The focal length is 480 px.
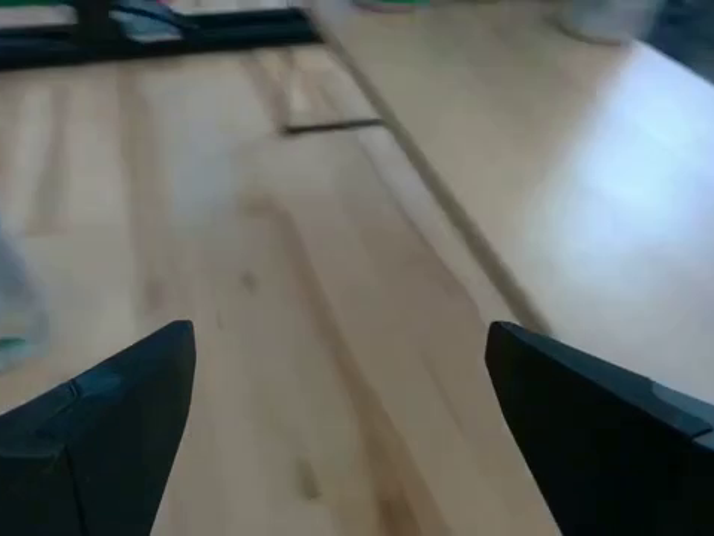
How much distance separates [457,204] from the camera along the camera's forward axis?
0.667 feet

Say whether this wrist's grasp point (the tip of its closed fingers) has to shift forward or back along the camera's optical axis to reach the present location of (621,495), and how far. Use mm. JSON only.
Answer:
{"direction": "back", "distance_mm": 37}

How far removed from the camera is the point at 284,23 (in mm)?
615

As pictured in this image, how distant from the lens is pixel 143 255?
35.1cm

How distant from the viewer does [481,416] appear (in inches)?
11.80

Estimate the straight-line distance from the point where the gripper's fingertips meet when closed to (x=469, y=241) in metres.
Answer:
0.103

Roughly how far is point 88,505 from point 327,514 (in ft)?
0.703

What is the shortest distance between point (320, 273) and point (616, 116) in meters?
0.206

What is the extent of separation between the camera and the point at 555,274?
0.179 metres

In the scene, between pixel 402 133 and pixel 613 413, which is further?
pixel 402 133

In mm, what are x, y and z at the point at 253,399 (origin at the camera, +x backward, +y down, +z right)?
(-287, 79, -63)

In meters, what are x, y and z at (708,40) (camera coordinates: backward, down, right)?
(-2.995, -1.312, 2.023)

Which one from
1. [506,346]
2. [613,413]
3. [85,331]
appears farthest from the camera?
[85,331]

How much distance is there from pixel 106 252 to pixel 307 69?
1.130 feet

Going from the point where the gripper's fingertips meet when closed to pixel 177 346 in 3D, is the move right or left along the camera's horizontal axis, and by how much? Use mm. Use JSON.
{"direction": "left", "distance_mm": 33}

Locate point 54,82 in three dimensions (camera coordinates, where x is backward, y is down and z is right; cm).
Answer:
(-49.8, -20.4, -33.3)

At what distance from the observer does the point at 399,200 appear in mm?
429

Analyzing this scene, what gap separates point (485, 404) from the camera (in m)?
0.306

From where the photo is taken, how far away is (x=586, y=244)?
0.632 feet

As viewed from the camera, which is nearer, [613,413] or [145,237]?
[613,413]

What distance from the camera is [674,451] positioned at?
2.53 inches

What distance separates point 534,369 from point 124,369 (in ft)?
0.238

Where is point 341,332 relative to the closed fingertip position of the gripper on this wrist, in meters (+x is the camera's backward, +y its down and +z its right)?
(-0.218, 0.025, -0.011)

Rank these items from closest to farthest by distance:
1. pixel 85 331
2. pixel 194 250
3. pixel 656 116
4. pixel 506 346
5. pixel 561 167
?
pixel 506 346 < pixel 561 167 < pixel 656 116 < pixel 85 331 < pixel 194 250

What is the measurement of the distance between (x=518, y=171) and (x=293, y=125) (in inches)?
12.51

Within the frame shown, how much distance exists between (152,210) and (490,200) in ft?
0.939

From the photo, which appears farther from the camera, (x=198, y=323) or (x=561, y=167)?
(x=198, y=323)
